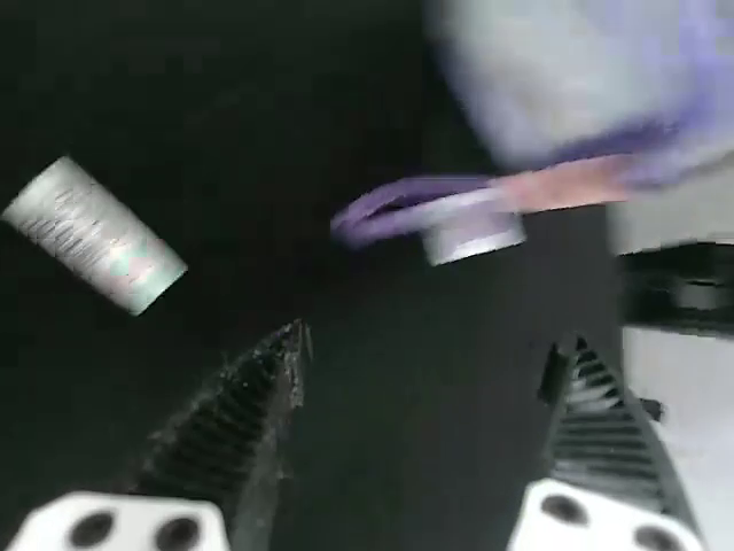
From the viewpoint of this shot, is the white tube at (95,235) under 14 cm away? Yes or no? no
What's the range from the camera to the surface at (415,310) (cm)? 31.6 cm
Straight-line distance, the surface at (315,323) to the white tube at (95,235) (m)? 0.113 m
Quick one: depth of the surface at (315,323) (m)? 0.275 m
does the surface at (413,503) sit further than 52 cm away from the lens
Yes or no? no
